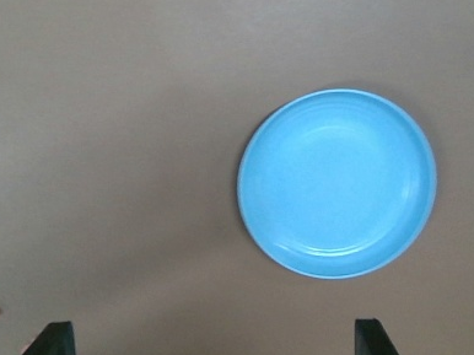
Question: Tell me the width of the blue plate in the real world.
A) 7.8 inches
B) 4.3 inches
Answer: A) 7.8 inches

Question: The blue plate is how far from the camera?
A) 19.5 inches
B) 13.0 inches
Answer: A) 19.5 inches

